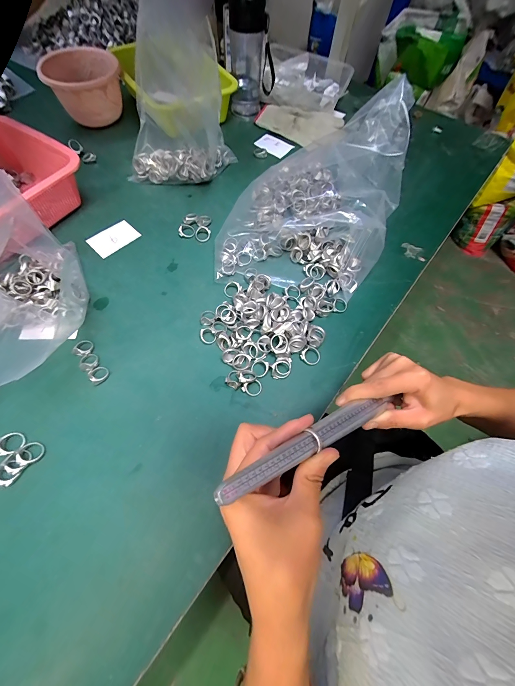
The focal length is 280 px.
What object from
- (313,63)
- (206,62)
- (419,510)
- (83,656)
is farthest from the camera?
(313,63)

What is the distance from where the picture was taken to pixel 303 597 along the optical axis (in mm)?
157

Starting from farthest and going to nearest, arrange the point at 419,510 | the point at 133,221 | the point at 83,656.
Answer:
1. the point at 133,221
2. the point at 83,656
3. the point at 419,510

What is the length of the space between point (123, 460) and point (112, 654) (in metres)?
0.16

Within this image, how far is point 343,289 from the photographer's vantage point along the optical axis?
17.29 inches

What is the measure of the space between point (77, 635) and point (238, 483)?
0.27 m

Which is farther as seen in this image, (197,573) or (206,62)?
(206,62)

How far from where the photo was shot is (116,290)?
1.412ft

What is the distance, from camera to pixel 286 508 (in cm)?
17.8

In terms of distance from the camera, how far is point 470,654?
6.11 inches

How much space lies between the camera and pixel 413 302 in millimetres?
1347

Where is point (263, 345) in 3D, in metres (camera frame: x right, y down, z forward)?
(0.009, 0.004, 0.386)

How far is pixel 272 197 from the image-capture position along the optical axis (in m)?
0.51

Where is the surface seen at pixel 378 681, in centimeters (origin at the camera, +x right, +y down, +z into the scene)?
(6.9, 19.2, 16.0)

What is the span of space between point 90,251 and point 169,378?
0.27 meters

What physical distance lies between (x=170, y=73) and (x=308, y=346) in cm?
44.8

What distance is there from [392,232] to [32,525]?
648mm

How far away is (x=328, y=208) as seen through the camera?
50.7 cm

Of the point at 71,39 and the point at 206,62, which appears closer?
the point at 206,62

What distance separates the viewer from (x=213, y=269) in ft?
1.47

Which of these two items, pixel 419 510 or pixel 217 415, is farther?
pixel 217 415

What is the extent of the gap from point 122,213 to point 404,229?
1.673 feet

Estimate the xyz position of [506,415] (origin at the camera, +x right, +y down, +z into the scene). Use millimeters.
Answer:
(263, 77, 297)
